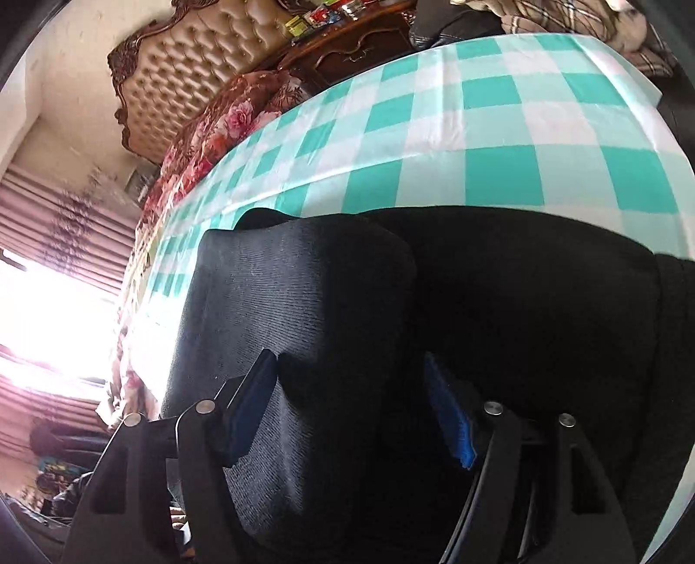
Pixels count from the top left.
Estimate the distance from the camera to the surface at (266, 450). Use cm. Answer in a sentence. The surface at (266, 450) sits 10.0 cm from the camera.
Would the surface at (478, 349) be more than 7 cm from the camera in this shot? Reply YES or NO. YES.
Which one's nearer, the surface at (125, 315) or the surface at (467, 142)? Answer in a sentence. Depth-wise, of the surface at (125, 315) and the surface at (467, 142), the nearer is the surface at (467, 142).
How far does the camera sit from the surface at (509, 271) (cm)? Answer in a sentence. The surface at (509, 271) has a depth from the camera of 11.3 cm.
